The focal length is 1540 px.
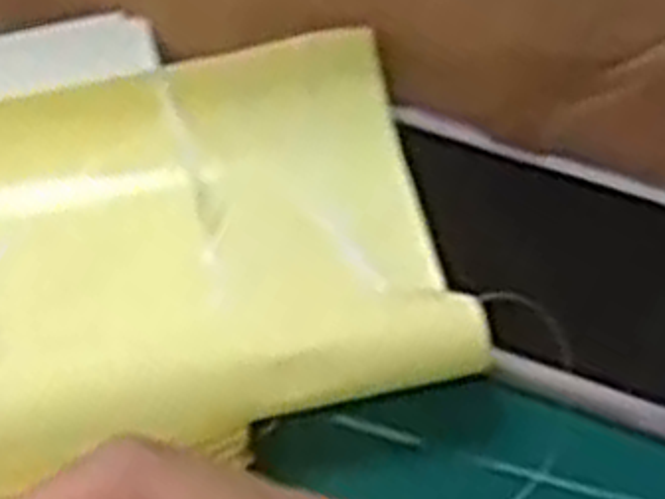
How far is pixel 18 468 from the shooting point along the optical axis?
17.09 inches

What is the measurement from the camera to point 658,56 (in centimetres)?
49.5

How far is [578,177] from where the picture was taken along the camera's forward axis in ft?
1.679

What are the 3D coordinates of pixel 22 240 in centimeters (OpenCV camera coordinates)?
(-9.7, -0.3, 47.5)

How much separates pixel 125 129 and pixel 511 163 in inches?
5.01

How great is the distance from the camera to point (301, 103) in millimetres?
503

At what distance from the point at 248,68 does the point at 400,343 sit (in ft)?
0.378

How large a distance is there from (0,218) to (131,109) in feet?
0.182

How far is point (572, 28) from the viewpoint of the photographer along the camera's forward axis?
0.495m

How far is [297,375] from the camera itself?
436mm

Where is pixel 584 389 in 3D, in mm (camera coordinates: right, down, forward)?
(74, 41, 464)

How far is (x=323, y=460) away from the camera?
0.456m

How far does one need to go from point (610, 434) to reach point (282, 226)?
0.116 meters

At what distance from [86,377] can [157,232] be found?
0.053 meters

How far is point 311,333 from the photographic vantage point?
45.2 centimetres

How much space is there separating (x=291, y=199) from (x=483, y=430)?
0.093m

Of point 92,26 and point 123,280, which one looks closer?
point 123,280

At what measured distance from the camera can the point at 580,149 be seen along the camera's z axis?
0.521 metres

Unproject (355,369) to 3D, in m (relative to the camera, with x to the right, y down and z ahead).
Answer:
(0.006, 0.034, 0.435)
